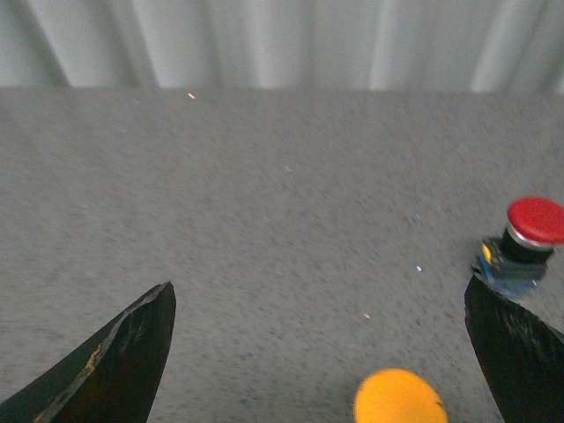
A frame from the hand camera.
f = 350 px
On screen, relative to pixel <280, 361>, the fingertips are higher.
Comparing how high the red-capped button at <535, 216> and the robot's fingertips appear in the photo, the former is higher.
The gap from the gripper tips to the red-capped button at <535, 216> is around 7.5 inches.
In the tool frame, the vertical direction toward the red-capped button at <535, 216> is down.
